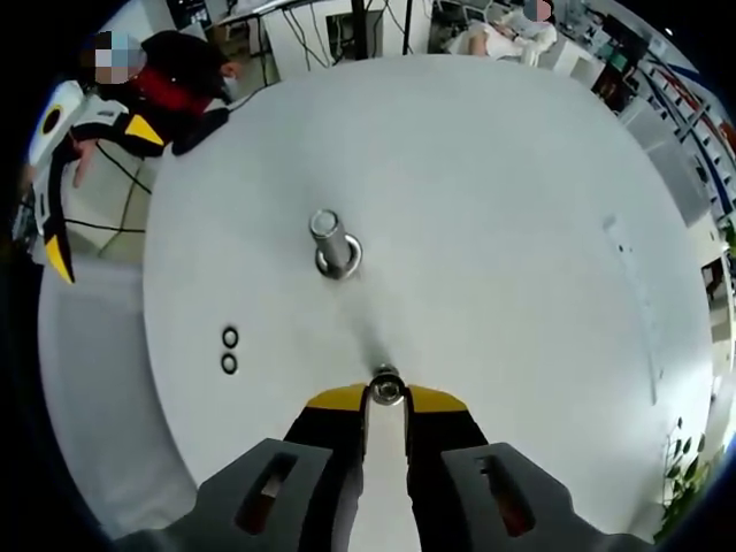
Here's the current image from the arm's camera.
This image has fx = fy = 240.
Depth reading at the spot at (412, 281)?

Approximately 8 inches.

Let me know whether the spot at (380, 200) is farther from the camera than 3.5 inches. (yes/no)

Yes.

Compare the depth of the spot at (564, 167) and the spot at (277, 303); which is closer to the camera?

The spot at (277, 303).

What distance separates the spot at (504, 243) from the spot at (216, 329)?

Approximately 11 inches.

